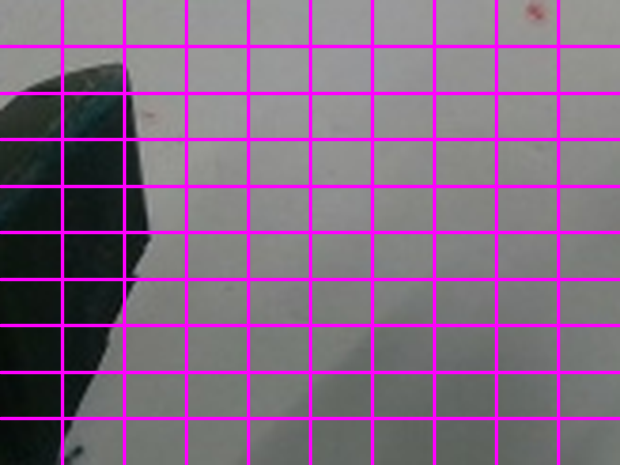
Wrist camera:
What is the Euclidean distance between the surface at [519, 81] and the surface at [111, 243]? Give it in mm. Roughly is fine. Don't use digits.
eighty-four millimetres

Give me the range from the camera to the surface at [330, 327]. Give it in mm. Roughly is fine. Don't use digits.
one hundred thirty-five millimetres

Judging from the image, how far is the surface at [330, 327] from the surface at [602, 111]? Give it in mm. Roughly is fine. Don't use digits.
sixty-two millimetres

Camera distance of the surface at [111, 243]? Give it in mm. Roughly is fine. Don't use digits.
ninety-nine millimetres

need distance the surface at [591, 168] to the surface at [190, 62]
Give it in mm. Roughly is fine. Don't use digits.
seventy-nine millimetres

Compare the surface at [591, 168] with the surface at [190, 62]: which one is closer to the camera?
the surface at [591, 168]

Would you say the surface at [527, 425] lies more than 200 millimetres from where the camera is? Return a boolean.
false

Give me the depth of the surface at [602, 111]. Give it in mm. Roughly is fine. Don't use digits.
one hundred forty-two millimetres

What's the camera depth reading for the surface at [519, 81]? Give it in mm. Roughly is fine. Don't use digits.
one hundred forty-eight millimetres

